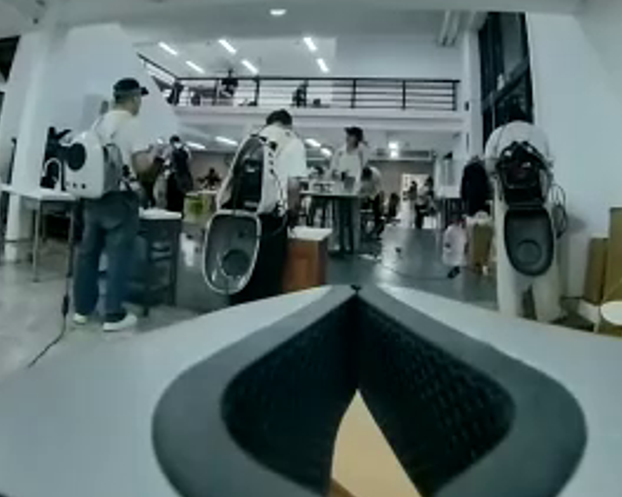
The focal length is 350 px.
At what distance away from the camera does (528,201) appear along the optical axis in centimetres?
203.2

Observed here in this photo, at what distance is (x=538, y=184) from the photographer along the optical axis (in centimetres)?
200.2

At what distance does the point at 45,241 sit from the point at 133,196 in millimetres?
2023

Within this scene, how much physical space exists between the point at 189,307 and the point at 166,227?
2.359 ft

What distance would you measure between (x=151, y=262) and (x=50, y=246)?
1.62 meters

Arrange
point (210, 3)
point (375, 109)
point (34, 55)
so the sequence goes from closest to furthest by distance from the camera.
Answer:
point (210, 3) < point (34, 55) < point (375, 109)

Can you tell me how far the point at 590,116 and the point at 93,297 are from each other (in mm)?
4008

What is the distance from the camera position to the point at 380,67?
5336mm

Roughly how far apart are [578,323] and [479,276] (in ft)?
4.05

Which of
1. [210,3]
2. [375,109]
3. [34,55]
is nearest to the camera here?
[210,3]

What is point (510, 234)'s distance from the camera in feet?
6.95

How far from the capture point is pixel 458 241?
390.6 cm

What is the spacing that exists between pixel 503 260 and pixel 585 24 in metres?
2.06

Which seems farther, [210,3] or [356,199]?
[356,199]

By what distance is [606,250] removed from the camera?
2.16m

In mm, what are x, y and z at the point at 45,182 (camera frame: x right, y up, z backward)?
(-2979, 522, -3598)

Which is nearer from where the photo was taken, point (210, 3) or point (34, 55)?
point (210, 3)

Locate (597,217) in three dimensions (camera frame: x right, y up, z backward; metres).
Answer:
(2.161, 0.077, -2.284)

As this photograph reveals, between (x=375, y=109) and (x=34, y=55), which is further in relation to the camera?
(x=375, y=109)

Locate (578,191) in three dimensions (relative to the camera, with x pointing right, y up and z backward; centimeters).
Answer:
(223.5, 32.5, -253.8)

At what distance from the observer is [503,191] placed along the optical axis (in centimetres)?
211.9

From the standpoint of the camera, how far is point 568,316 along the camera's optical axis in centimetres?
234.2

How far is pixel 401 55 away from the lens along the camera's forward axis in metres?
5.21
